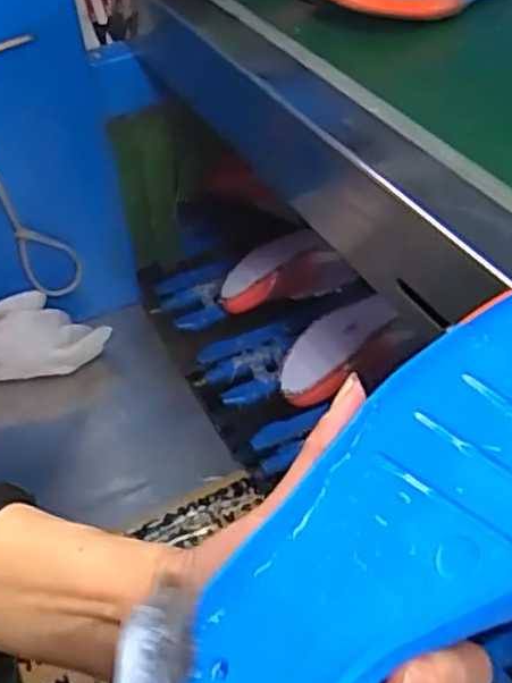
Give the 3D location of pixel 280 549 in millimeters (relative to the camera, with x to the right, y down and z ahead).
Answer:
(9, 76, 292)

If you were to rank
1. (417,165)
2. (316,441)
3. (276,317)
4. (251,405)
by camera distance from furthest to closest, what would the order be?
(276,317)
(251,405)
(417,165)
(316,441)

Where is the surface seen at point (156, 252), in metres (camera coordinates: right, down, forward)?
(-0.129, -0.115, 0.983)

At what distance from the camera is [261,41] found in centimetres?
55.2

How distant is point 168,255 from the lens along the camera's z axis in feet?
3.258

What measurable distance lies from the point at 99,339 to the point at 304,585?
23.14 inches

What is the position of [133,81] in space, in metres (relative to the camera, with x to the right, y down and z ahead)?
(-0.121, -0.256, 0.738)

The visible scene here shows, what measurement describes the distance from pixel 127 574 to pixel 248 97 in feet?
1.104

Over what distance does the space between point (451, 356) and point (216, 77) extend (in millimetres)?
343

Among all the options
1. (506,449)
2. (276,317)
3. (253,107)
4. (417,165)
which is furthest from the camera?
(276,317)

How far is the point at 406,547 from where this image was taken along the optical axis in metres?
0.272

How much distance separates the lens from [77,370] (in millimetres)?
843

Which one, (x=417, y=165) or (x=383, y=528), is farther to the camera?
(x=417, y=165)

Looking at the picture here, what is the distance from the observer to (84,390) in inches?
33.13

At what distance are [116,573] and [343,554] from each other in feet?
0.335

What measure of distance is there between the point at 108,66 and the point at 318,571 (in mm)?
588

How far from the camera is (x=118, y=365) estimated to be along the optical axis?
0.853 meters

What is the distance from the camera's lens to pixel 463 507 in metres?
0.269

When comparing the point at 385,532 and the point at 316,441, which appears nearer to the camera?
the point at 385,532

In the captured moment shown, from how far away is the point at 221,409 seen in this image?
85.1 centimetres

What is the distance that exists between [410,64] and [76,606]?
44.6 cm

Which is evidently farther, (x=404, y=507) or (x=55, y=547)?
(x=55, y=547)

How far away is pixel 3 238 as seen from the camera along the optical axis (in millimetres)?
781
